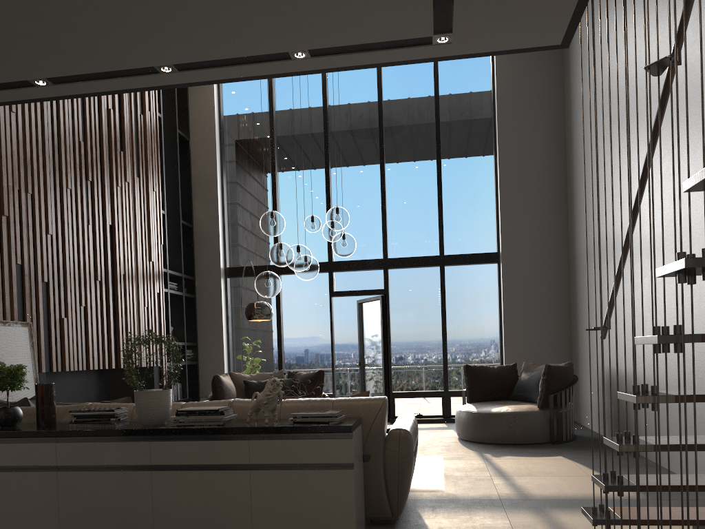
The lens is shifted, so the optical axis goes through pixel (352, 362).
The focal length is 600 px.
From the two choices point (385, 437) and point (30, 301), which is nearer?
point (385, 437)

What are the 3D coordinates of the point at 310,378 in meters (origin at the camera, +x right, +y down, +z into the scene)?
(-0.54, 0.20, 7.62)

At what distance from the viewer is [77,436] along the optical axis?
3.44 meters

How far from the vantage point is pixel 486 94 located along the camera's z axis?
357 inches

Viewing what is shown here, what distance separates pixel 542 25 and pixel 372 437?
92.1 inches

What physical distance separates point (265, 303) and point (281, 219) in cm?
139

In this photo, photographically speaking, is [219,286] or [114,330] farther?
[219,286]

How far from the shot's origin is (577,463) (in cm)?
556

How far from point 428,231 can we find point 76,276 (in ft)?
17.0

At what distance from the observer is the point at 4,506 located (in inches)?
138

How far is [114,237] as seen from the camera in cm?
681

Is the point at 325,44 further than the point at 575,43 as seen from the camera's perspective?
No

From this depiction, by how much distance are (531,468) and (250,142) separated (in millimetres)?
6914

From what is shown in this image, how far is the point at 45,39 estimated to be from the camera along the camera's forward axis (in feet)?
9.54

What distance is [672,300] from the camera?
492 cm

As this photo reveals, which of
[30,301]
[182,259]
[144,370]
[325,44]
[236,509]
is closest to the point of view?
[325,44]

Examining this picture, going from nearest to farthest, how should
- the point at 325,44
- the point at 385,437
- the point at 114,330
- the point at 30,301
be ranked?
the point at 325,44, the point at 385,437, the point at 30,301, the point at 114,330

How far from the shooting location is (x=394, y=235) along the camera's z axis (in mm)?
9304

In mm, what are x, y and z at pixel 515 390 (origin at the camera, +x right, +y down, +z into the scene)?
(2050, 347, 7587)

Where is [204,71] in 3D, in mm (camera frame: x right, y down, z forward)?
(-805, -1587, 3285)

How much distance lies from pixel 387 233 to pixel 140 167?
144 inches

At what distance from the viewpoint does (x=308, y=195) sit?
9479mm

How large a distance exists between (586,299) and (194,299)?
5751mm
